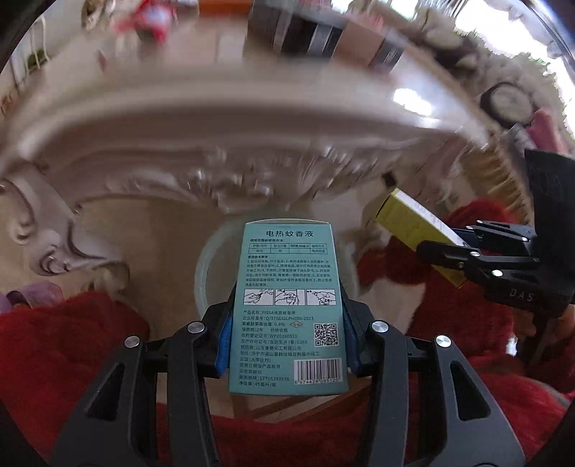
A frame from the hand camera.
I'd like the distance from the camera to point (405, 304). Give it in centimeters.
63.0
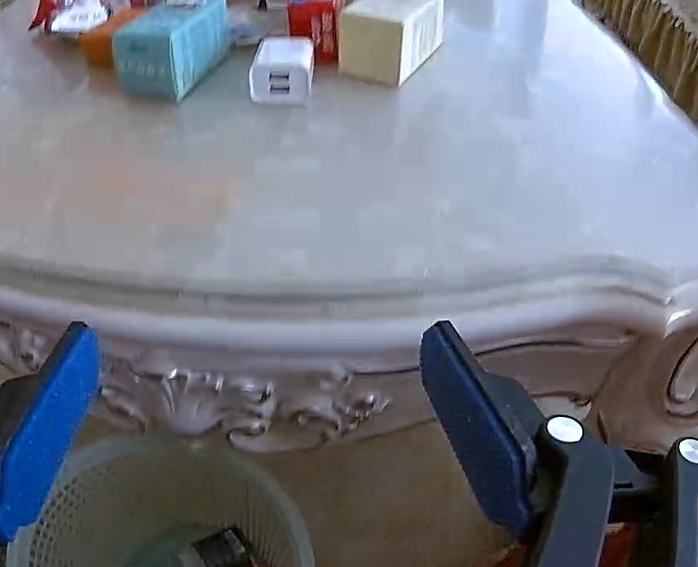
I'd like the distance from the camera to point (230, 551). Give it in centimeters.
47.1
